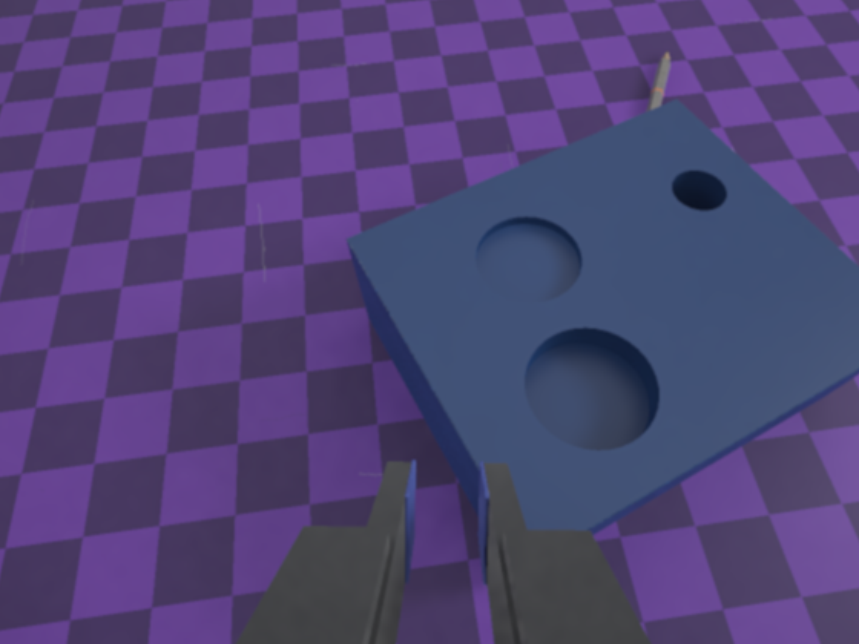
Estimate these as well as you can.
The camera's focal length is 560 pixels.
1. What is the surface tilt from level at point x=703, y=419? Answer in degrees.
0 degrees
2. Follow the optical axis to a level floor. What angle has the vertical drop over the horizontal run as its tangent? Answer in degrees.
60 degrees
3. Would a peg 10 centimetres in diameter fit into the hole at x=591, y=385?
no
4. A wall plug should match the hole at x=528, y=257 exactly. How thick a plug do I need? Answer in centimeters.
5 centimetres
